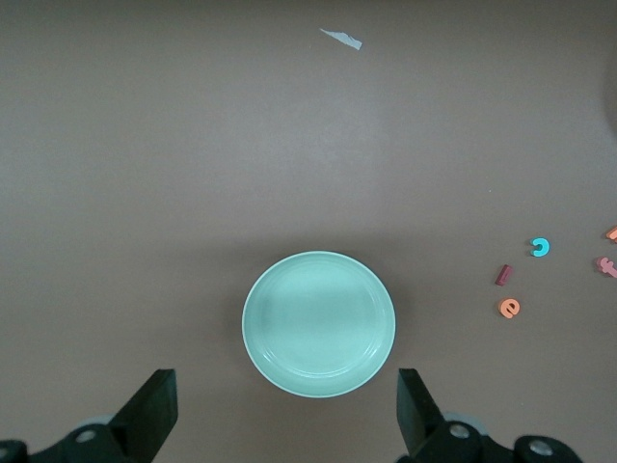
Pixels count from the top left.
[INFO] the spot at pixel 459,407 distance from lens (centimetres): 52.1
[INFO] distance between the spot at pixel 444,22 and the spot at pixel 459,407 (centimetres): 50.9
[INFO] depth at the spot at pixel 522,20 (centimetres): 45.5
